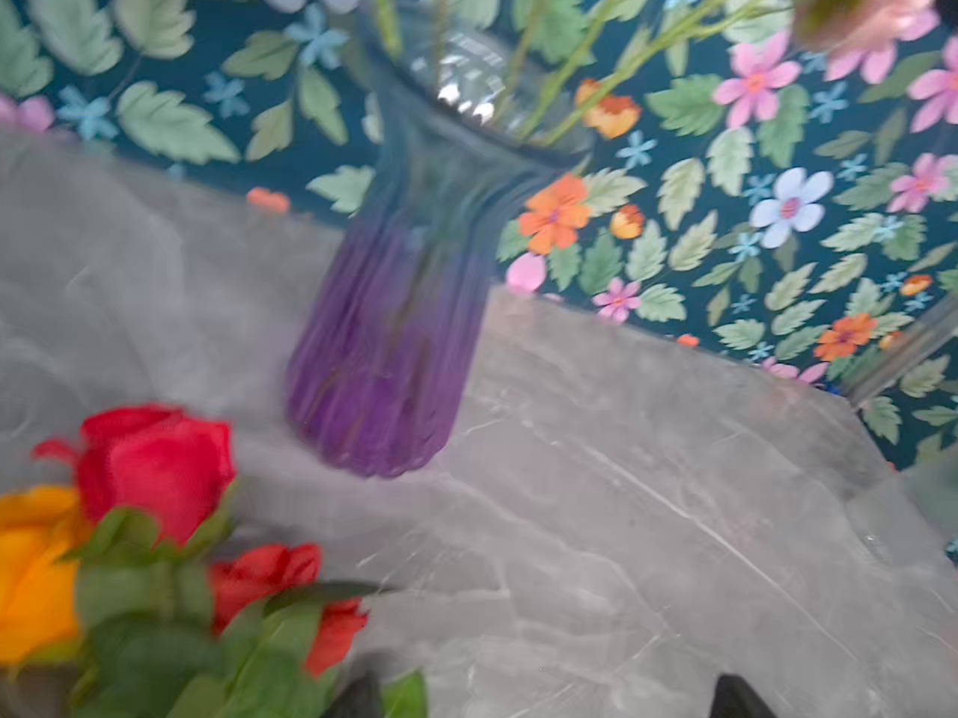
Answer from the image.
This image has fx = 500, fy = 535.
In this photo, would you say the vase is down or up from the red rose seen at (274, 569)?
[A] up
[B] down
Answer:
A
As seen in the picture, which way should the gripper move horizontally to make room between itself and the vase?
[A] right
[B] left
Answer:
A
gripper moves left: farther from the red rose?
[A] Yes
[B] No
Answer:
B
